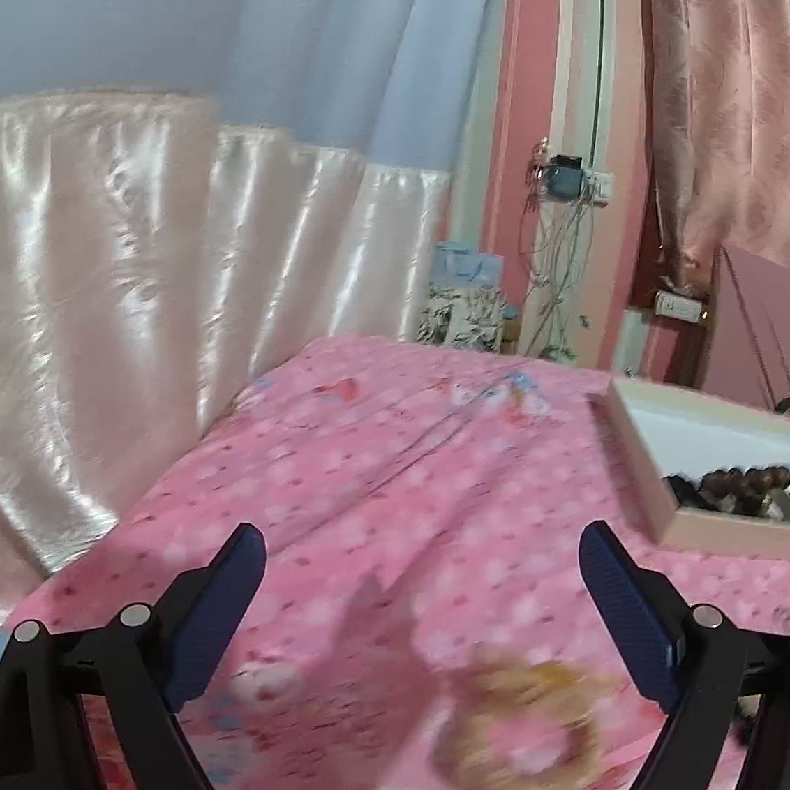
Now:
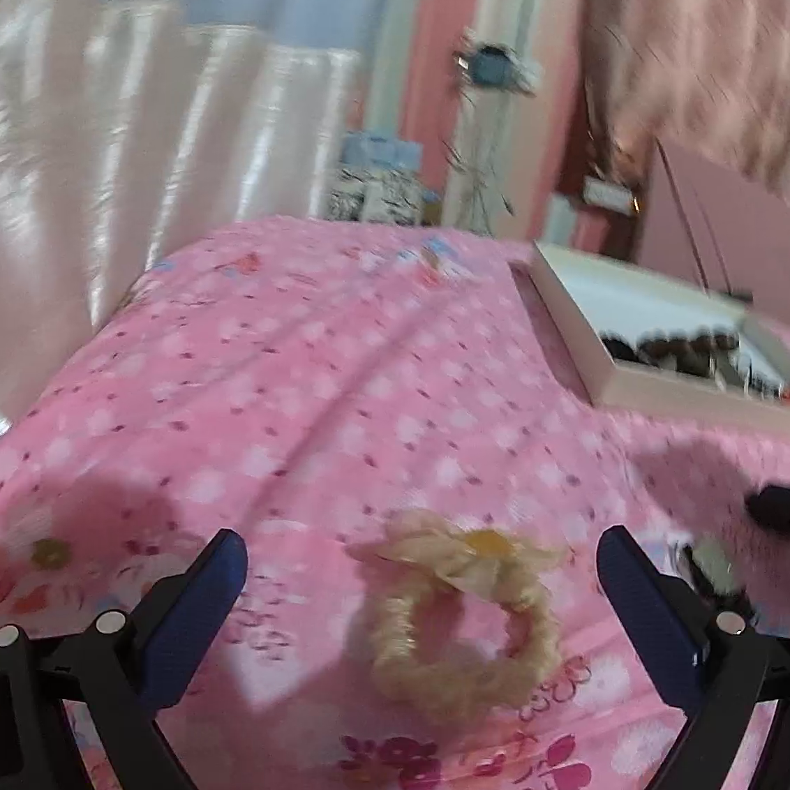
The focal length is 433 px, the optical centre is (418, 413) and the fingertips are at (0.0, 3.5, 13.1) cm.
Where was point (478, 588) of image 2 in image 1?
[545, 710]
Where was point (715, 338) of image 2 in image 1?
[772, 476]
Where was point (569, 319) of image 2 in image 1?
[640, 462]
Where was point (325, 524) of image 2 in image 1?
[422, 652]
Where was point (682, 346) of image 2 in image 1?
[741, 485]
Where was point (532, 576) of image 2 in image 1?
[589, 701]
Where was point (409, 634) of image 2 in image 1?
[486, 744]
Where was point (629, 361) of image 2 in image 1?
[692, 503]
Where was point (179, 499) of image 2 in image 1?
[299, 620]
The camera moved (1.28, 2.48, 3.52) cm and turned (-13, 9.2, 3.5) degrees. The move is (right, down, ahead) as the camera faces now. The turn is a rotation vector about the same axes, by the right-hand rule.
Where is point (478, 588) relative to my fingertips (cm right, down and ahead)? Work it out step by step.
Same point in image 1: (545, 710)
Lens distortion: too large to triangulate
Estimated depth ≈ 12.1 cm
Right of the camera ≈ 1.8 cm
Down from the camera ≈ 5.2 cm
Offset = (right, down, depth) - fingertips = (1.8, 5.2, 12.1) - (0.0, 3.5, 13.1) = (1.8, 1.7, -1.0) cm
Between the fingers? maybe
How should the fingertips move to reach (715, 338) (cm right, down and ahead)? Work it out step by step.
Same point in image 1: (772, 476)
Lens distortion: too large to triangulate
Estimated depth ≈ 25.6 cm
Right of the camera ≈ 21.5 cm
Down from the camera ≈ -5.4 cm
Offset = (right, down, depth) - fingertips = (21.5, -5.4, 25.6) - (0.0, 3.5, 13.1) = (21.5, -8.9, 12.5) cm
Between the fingers? no
